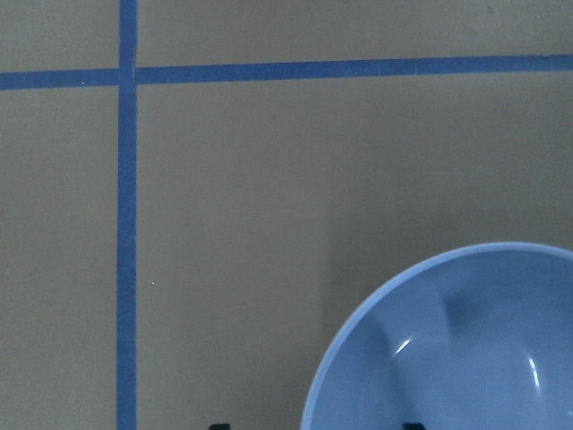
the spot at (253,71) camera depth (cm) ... 23.0
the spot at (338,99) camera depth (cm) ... 22.8
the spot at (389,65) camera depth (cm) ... 23.0
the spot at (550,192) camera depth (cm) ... 22.5
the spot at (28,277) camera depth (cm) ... 21.8
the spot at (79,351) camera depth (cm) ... 21.5
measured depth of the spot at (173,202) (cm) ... 22.2
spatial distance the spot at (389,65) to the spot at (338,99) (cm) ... 3.5
